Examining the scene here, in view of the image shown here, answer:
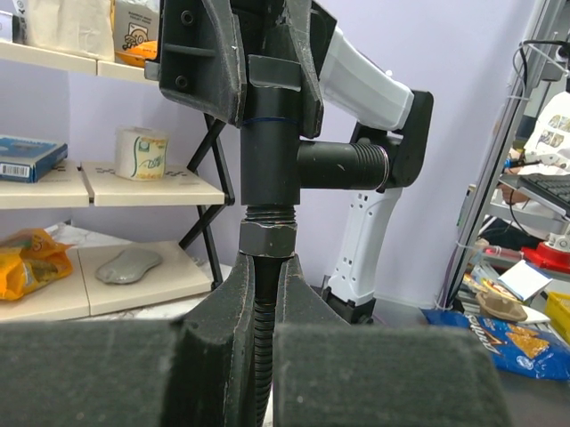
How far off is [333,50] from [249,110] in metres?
0.237

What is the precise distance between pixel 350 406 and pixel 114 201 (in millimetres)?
621

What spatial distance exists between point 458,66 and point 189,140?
0.639 metres

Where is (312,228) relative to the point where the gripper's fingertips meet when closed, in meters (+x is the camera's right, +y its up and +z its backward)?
(0.070, -0.008, -0.752)

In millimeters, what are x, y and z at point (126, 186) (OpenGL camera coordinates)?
(-292, 57, -631)

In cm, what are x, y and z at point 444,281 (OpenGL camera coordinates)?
(38.9, -15.8, -85.7)

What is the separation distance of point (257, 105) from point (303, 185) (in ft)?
0.116

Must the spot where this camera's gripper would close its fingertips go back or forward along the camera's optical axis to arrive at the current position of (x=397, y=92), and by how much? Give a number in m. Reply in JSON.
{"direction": "forward", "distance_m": 0.269}

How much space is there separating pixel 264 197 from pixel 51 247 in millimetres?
712

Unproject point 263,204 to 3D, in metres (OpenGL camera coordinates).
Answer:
(-0.009, 0.005, -0.128)

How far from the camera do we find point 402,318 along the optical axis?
80.6 centimetres

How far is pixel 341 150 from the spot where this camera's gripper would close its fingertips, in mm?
55

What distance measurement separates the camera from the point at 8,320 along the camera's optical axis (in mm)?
544

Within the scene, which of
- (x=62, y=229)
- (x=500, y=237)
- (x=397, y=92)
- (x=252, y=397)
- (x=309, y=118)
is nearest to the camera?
(x=252, y=397)

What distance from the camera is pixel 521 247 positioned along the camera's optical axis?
4.305ft

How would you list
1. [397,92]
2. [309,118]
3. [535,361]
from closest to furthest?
[309,118]
[397,92]
[535,361]

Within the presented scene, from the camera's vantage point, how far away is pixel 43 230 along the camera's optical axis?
2.290 ft

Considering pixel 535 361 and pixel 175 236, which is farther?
pixel 175 236

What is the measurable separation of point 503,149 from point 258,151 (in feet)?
2.529

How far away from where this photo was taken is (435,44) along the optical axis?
73.3 centimetres

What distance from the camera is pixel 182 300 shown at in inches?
28.50

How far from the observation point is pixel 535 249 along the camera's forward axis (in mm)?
1301

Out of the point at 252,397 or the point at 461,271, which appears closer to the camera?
the point at 252,397

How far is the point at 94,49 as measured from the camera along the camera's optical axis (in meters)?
0.496

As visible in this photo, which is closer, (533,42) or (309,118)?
(309,118)

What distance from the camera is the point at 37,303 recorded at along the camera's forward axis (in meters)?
0.593

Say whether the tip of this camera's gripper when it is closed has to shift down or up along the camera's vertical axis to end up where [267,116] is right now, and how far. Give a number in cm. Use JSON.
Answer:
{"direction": "up", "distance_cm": 5.6}
